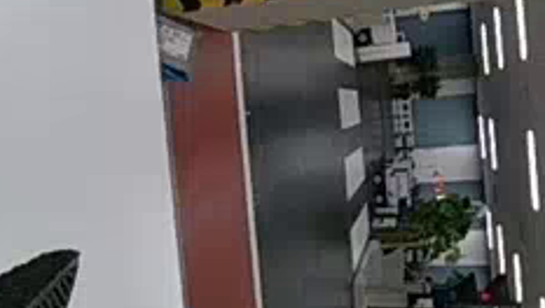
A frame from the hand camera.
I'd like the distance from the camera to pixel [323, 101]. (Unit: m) As far as I can tell, pixel [323, 101] is 5.82 m from the camera.
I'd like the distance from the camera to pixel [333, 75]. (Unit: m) As far as I can tell, pixel [333, 75] is 6.46 m from the camera.
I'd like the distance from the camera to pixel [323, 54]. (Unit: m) As far as I can tell, pixel [323, 54] is 6.00 m from the camera.
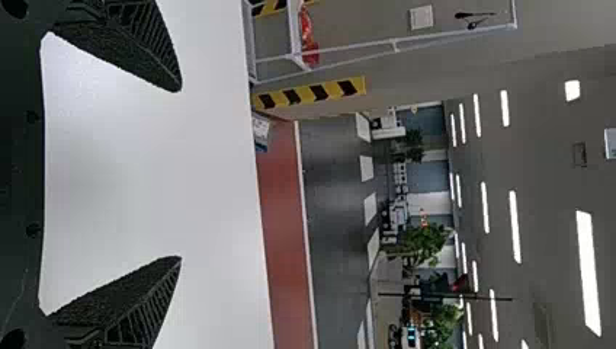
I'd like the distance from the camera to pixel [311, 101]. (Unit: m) As far as I can tell, pixel [311, 101] is 2.13 m from the camera.
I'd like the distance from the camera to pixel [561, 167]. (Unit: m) As far as I can tell, pixel [561, 167] is 3.71 m from the camera.
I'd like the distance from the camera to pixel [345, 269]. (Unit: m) As far as I can tell, pixel [345, 269] is 4.86 m from the camera.
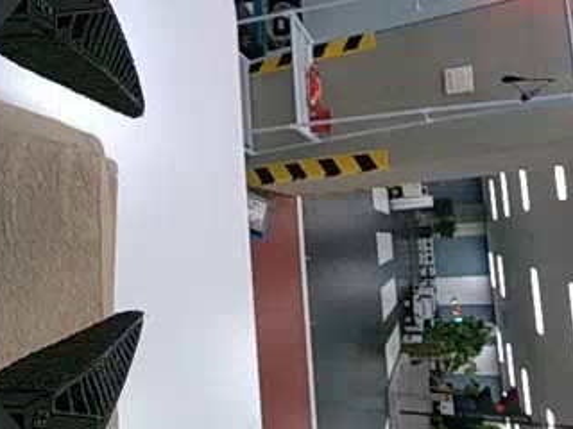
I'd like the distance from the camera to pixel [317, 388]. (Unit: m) As far as I can tell, pixel [317, 388] is 3.35 m from the camera.
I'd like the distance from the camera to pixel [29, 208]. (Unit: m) As far as I can tell, pixel [29, 208] is 0.22 m from the camera.
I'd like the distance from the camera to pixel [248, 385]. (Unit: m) As far as I can tell, pixel [248, 385] is 0.42 m from the camera.
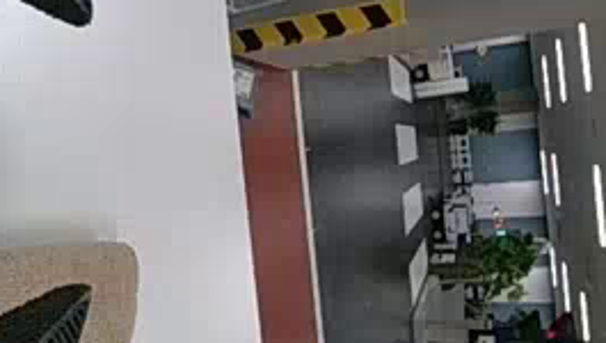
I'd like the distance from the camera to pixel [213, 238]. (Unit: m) As far as I can tell, pixel [213, 238] is 0.45 m from the camera.
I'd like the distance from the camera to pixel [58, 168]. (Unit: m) As far as I can tell, pixel [58, 168] is 0.29 m from the camera.
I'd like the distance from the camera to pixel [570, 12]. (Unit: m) As far as I can tell, pixel [570, 12] is 2.17 m from the camera.
